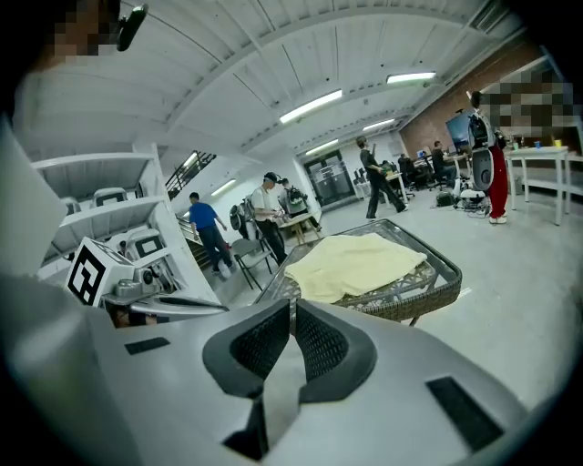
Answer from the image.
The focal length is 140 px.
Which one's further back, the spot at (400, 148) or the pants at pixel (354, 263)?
The spot at (400, 148) is further away.
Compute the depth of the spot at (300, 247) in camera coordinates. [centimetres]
Somewhere near 91.7 centimetres.
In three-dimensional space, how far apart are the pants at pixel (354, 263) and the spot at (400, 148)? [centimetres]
I get 730.8 centimetres.
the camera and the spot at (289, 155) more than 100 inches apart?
Yes.
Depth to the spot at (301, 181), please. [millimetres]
It's 4259 millimetres away.
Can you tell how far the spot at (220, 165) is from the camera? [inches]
The spot at (220, 165) sits about 148.4 inches away.
